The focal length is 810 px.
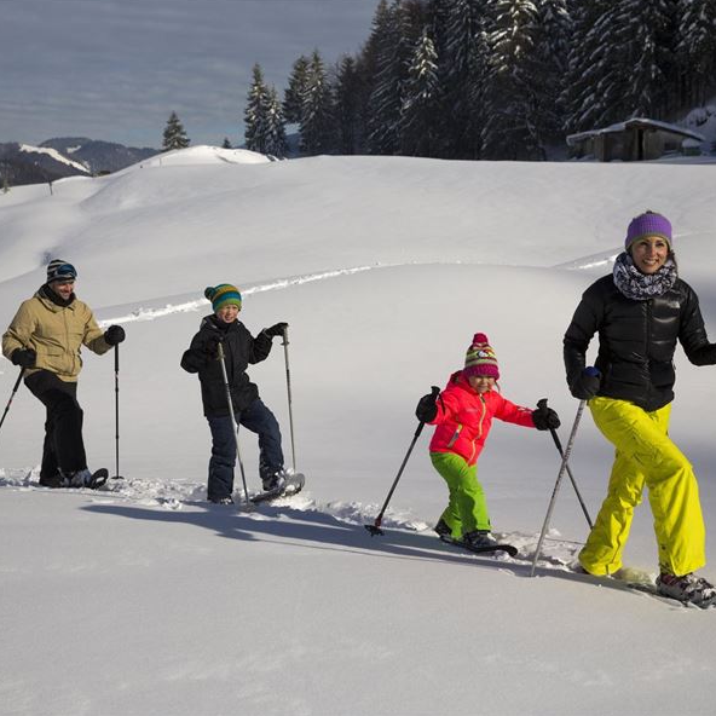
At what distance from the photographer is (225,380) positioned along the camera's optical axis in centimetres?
628

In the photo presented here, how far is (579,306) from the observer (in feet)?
14.6

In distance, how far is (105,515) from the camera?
18.0 ft

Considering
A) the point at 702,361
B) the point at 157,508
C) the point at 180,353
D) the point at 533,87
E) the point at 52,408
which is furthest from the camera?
the point at 533,87

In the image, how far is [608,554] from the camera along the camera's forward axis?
171 inches

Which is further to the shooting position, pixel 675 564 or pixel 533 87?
pixel 533 87

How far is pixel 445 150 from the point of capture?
222ft

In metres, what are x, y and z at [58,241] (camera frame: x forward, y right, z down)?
(40.75, -15.03, -5.86)

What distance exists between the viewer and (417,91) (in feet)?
214

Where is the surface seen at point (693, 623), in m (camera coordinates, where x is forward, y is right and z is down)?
(3.66, 1.51, 1.19)

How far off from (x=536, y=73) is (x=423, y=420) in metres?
59.1

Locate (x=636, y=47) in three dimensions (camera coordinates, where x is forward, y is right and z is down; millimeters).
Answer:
(51279, 17599, -19581)

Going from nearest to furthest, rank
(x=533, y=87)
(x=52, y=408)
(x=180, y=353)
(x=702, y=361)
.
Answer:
(x=702, y=361) → (x=52, y=408) → (x=180, y=353) → (x=533, y=87)

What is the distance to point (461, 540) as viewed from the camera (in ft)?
16.5

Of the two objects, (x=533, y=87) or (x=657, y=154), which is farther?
(x=533, y=87)

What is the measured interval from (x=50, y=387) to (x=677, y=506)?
5285mm

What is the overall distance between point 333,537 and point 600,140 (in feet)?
157

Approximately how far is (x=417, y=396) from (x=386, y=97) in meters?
65.2

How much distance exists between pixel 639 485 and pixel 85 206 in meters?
48.5

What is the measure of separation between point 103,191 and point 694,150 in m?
35.7

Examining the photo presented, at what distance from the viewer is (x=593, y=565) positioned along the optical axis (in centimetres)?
437

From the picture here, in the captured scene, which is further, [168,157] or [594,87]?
[168,157]

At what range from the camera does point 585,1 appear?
181 feet
